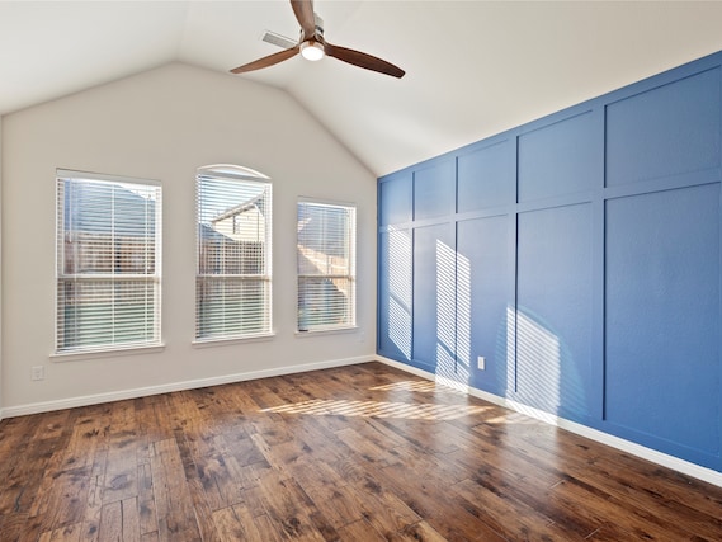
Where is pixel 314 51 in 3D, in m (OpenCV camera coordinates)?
(-0.30, -1.44, 2.50)

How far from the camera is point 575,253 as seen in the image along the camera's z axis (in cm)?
314

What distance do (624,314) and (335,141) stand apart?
13.0ft

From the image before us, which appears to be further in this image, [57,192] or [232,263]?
[232,263]

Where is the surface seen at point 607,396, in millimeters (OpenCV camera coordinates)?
(1919, 977, 2892)

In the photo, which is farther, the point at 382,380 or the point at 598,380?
the point at 382,380

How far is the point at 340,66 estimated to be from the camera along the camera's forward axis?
3953mm

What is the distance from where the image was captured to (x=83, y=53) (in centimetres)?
315

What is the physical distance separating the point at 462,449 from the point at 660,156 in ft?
8.33

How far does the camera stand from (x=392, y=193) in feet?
17.5

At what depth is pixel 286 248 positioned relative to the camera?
16.1 feet

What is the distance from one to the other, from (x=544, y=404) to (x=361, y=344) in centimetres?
274

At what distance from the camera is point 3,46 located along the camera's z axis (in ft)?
8.56

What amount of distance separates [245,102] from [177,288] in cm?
232

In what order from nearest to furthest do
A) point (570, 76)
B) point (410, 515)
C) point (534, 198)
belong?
point (410, 515), point (570, 76), point (534, 198)

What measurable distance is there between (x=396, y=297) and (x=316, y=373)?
1466 millimetres

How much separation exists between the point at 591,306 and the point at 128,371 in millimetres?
4435

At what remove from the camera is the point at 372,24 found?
330 cm

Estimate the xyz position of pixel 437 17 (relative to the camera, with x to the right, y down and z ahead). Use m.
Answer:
(0.60, -1.99, 2.97)

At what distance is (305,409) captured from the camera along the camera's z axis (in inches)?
145

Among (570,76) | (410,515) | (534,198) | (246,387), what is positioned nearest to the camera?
(410,515)

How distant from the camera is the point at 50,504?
223cm
